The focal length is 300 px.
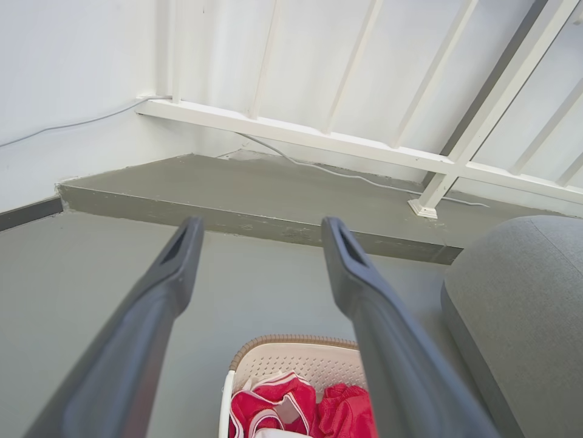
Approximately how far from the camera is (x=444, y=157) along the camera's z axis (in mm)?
875

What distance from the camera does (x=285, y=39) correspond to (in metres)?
0.792

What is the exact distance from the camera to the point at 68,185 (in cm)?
61.0

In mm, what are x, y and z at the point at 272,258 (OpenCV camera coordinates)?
(-48, 98, 738)

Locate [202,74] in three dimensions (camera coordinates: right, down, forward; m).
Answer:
(-0.230, -0.378, 0.736)

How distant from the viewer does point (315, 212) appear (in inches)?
32.21

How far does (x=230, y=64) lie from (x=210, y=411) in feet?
2.604

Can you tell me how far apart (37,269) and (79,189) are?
0.195 metres

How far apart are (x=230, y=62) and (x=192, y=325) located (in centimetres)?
66.7

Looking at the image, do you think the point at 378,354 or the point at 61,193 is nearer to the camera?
the point at 378,354

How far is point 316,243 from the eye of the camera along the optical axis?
0.811 m

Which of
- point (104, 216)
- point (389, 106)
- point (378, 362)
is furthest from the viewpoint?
point (389, 106)

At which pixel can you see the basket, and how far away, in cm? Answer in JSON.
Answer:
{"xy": [283, 359], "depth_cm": 46.7}

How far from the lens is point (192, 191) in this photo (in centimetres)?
73.0

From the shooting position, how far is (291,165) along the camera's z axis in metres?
0.985

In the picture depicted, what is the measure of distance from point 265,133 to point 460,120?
0.685 metres

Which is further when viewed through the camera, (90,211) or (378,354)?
(90,211)

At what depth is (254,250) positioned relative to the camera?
0.738 metres
